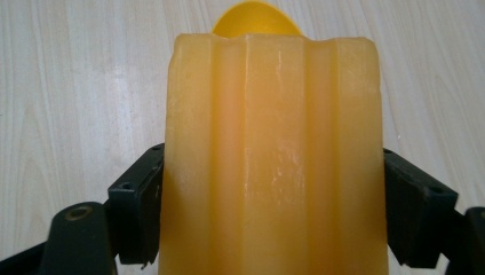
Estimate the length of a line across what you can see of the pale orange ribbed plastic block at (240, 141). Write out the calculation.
Physical span ~ 6.7 cm
Opposite edges: (165, 141), (381, 141)
Apparent span = 381 - 165 = 216 px
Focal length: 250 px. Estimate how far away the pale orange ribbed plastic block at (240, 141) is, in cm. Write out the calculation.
Distance from the camera = focal length * physical span / apparent span = 250 * 6.7 / 216 = 7.8 cm
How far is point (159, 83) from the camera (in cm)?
21.1
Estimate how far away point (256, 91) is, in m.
0.07
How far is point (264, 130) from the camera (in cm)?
7.4
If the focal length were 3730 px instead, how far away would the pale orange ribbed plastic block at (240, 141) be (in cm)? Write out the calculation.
Distance from the camera = focal length * physical span / apparent span = 3730 * 6.7 / 216 = 115.7 cm
